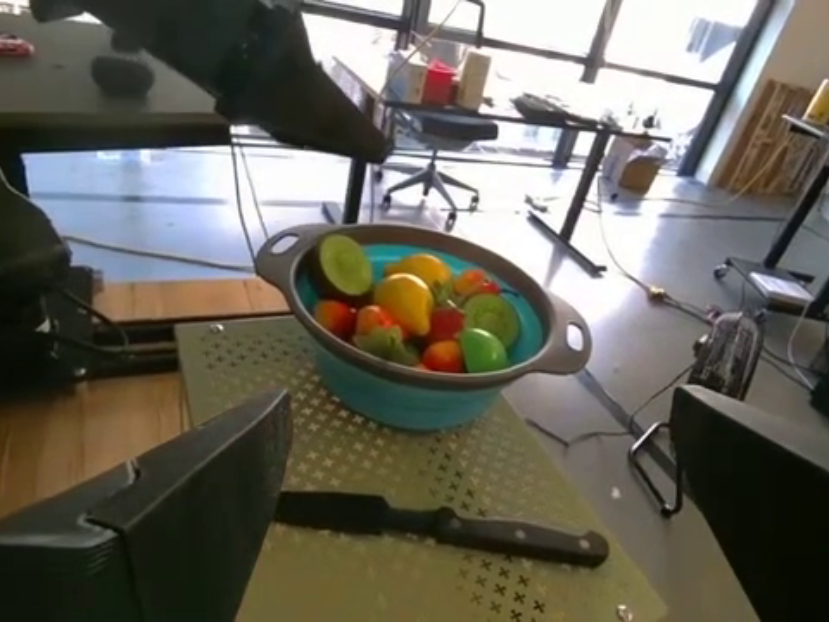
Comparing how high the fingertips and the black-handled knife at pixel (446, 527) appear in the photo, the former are higher.
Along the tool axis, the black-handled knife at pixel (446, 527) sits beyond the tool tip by 162 millimeters.
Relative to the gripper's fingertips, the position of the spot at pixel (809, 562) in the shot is lower.
